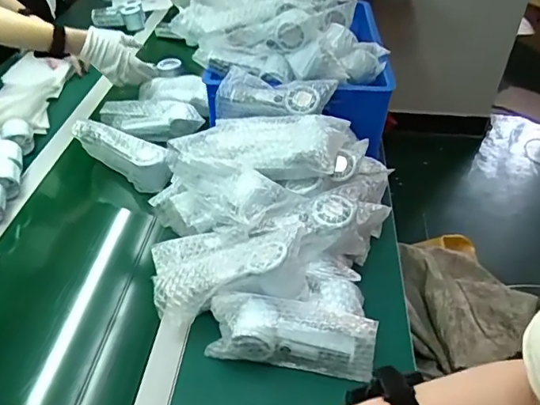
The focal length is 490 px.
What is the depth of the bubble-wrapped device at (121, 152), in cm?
89.7
